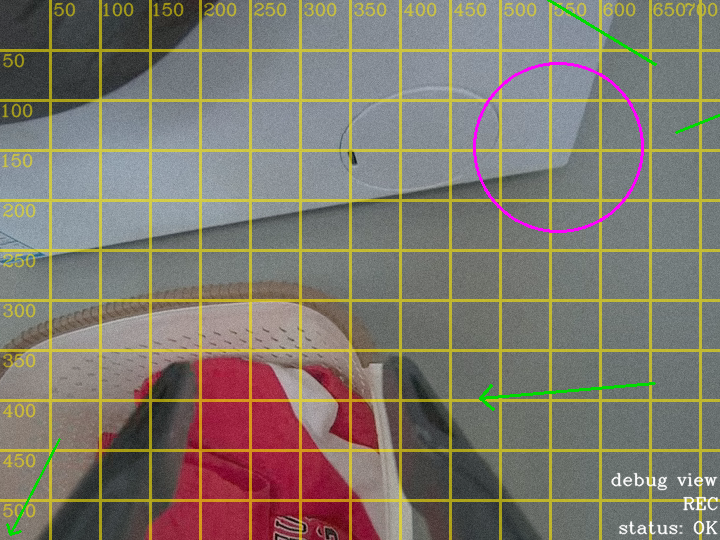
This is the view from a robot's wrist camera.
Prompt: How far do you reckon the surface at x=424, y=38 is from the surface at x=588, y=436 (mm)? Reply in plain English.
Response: 268 millimetres or so.

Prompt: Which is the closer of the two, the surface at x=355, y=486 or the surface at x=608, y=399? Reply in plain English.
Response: I'd say the surface at x=355, y=486.

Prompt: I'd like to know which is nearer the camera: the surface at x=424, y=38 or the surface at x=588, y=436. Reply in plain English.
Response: The surface at x=424, y=38, it seems.

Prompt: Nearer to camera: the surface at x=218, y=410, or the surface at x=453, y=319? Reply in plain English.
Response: The surface at x=218, y=410 is closest.

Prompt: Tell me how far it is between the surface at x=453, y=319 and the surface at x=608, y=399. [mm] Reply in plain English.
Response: That's roughly 112 millimetres.

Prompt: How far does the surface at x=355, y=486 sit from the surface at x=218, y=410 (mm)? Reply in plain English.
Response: About 100 millimetres, straight-line.

